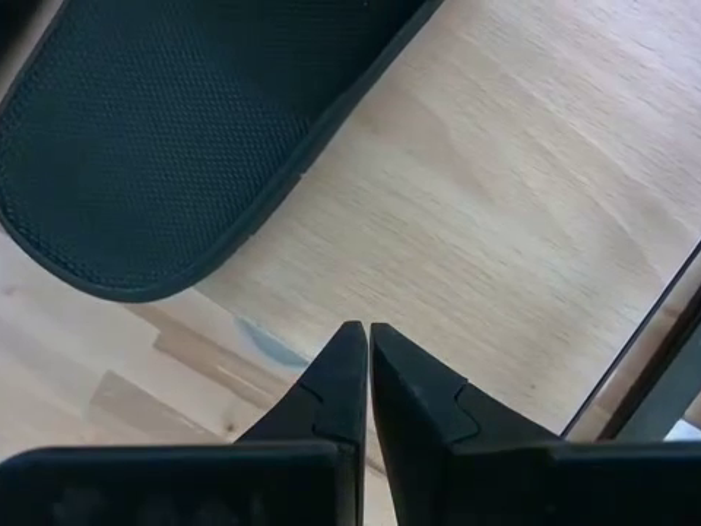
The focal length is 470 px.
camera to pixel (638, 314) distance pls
160 mm

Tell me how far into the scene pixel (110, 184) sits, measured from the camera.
138 mm

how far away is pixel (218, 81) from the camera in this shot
137 mm

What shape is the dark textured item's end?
Rounded

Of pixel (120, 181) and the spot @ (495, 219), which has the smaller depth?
pixel (120, 181)

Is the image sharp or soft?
Slightly soft

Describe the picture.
Black gripper fingers point at a pale wooden board on a wood surface, with a dark, mesh-textured item with a rounded end at the upper left.

